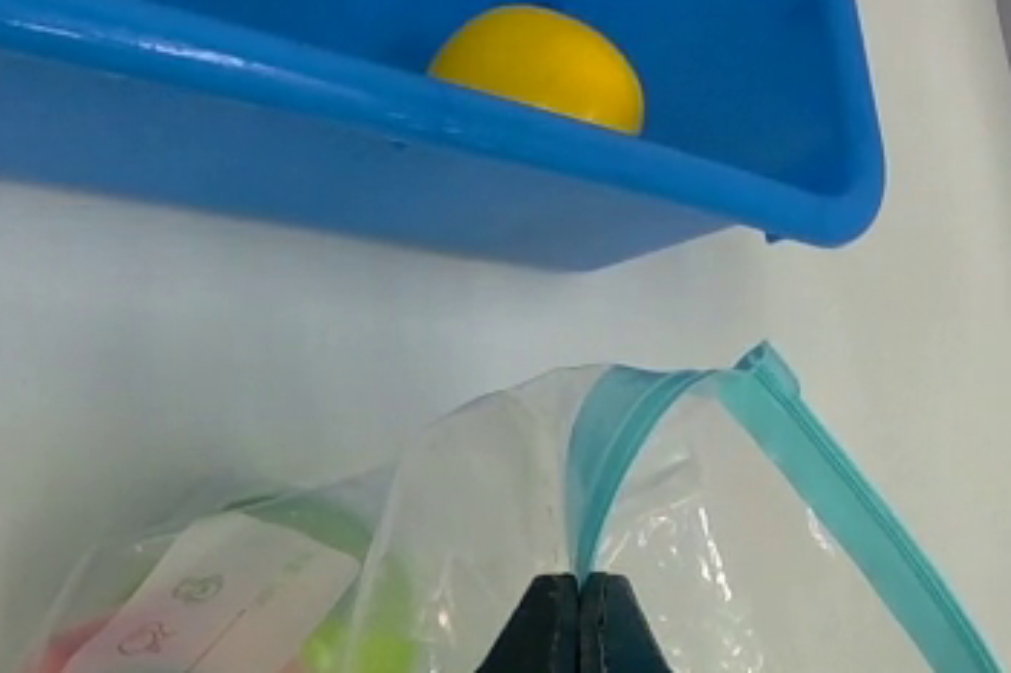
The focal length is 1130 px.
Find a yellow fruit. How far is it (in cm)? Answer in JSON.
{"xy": [535, 56], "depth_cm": 37.6}
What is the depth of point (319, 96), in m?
0.256
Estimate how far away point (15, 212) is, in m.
0.328
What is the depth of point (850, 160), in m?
0.397
